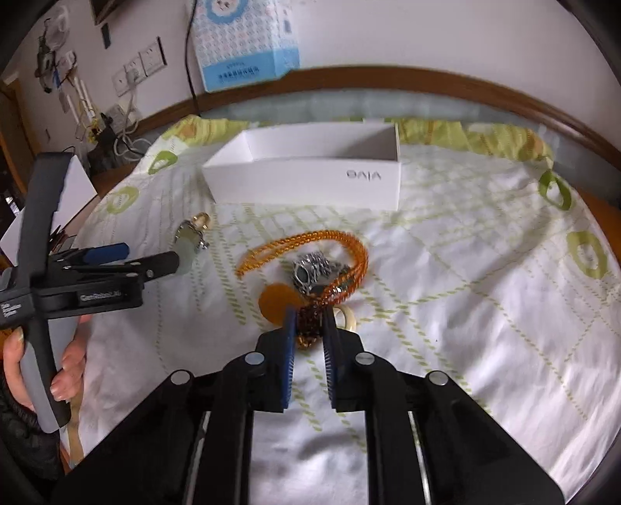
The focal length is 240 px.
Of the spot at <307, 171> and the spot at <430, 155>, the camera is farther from the spot at <430, 155>.
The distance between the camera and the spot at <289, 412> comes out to 100 mm.
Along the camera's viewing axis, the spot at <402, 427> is 46 mm out.
